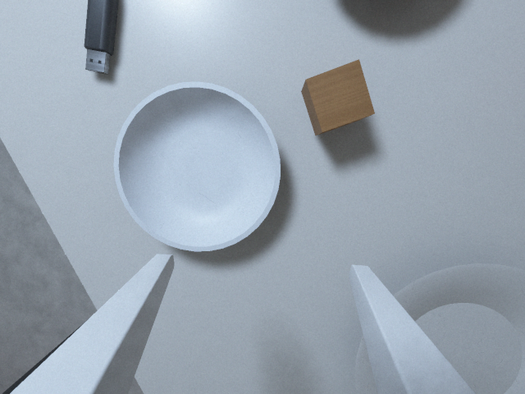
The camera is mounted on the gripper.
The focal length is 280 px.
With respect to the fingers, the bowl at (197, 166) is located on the left.
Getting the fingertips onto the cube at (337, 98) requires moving 0.04 m right, 0.04 m up and 0.08 m forward.
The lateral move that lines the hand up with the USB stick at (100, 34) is 0.10 m left.
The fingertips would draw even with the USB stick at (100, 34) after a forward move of 0.11 m.
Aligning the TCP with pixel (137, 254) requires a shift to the left.
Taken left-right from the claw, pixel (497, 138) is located 0.14 m right.
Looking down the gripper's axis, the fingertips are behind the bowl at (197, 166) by 0.09 m.
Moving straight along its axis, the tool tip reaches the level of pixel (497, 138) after 0.10 m.
